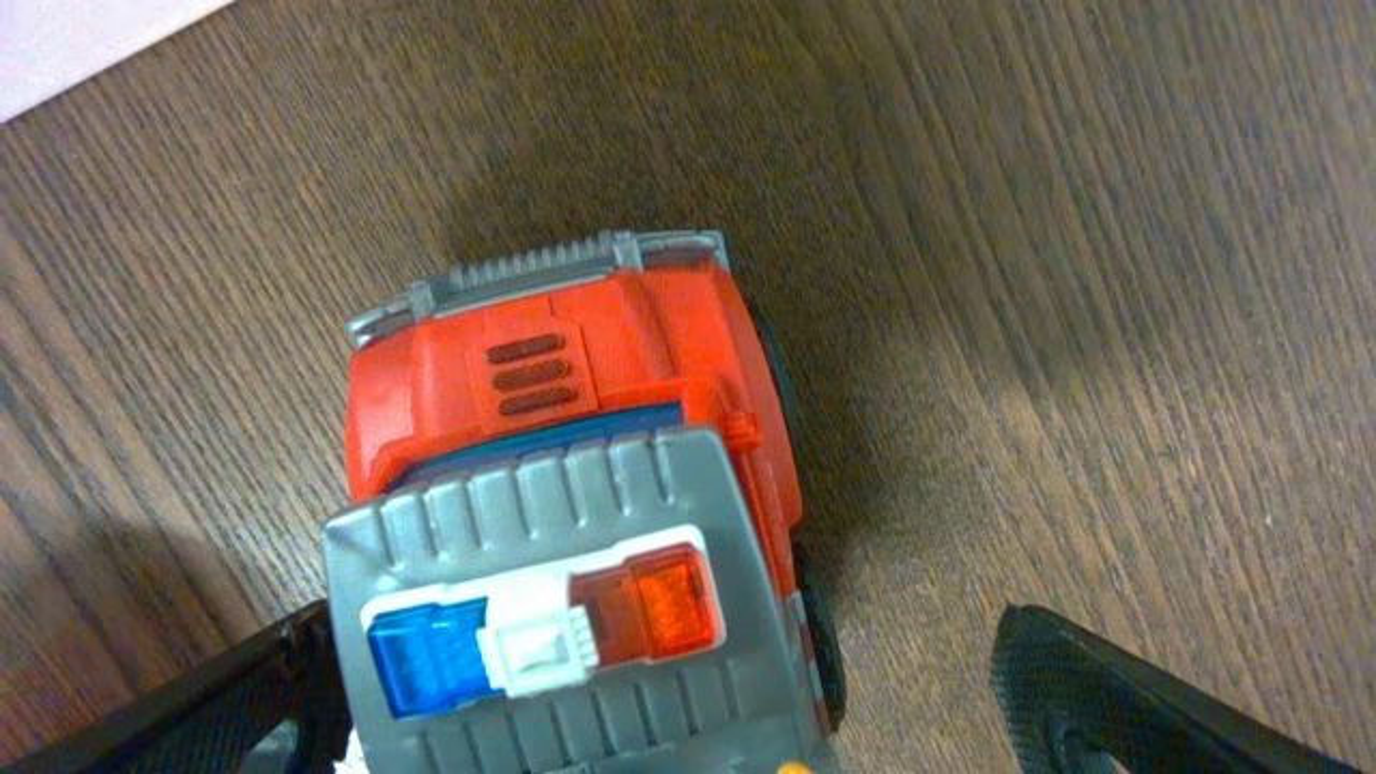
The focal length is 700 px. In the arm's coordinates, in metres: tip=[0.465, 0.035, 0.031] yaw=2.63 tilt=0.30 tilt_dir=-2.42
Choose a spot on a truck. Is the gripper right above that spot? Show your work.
Truck: at (581, 620)
Where the gripper would land: (661, 532)
Error right in the picture ~ -0.012 m
Error up in the picture ~ 0.019 m (as if seen from straight overhead; perspective puts the point's pixel below the landing spot)
Picture right, in the arm's axes = (cos(yaw), sin(yaw)) = (cos(2.63), sin(2.63)) = (-0.872, 0.490)
Picture up, in the arm's axes = (-sin(yaw), cos(yaw)) = (-0.490, -0.872)
Move = error right * picture right + error up * picture up = -0.012 * (-0.872, 0.490) + 0.019 * (-0.490, -0.872) = (0.001, -0.022) m
Target = tip + move = (0.465, 0.035) + (0.001, -0.022) = (0.466, 0.013) m
Length of the move = sqrt(0.001**2 + (-0.022)**2) = 0.022 m
Lined up (within 0.02 m)? 0.022 >= 0.02, so no
